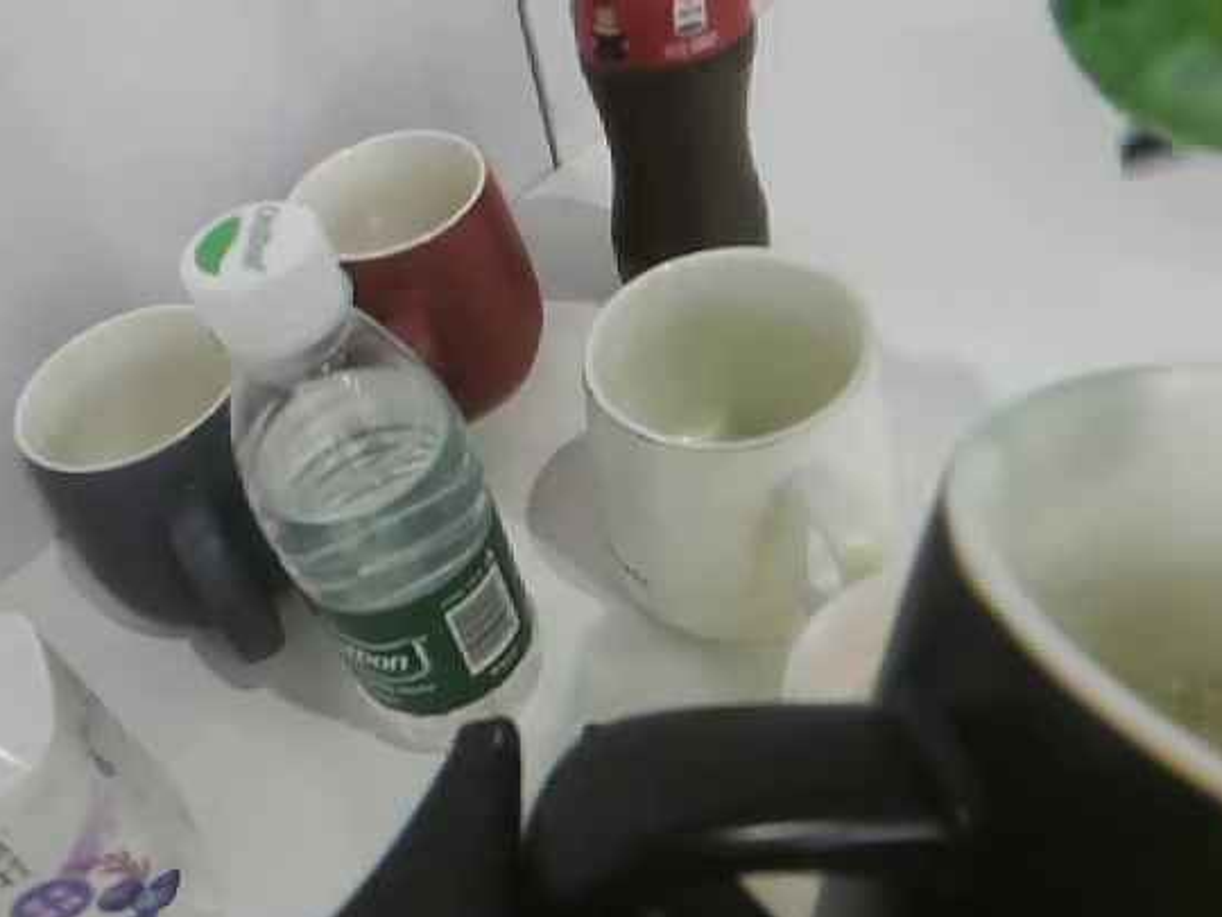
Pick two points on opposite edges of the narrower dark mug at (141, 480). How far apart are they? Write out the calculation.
Real size ~ 10.8 cm
Endpoints: (99, 324), (182, 628)
Size in the image = sqrt((182 - 99)**2 + (628 - 324)**2) = 315 px
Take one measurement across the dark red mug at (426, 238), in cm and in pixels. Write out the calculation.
Real size ~ 11.3 cm
Endpoints: (367, 141), (517, 388)
Size in the image = sqrt((517 - 367)**2 + (388 - 141)**2) = 289 px
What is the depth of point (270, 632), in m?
0.352
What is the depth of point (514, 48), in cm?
49.9
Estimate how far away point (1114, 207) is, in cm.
43.9
